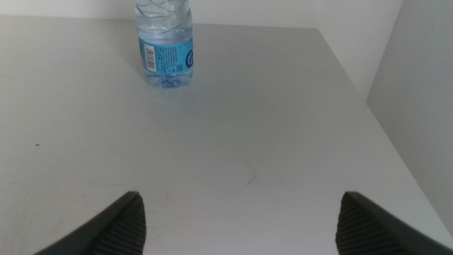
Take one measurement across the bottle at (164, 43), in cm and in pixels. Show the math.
Physical size ≈ 6.4 cm
Edges: (140, 44), (192, 42)
Size in the image = √((192 − 140)² + (44 − 42)²) = 52 px
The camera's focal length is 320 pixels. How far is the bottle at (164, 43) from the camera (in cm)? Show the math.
Distance = focal length × physical size ÷ size in the image = 320 × 6.4 ÷ 52 = 39.4 cm
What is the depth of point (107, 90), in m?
0.413
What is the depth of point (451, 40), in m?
0.470
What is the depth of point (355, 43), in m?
0.642
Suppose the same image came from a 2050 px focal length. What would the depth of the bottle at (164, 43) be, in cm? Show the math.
Distance = focal length × physical size ÷ size in the image = 2050 × 6.4 ÷ 52 = 252.3 cm
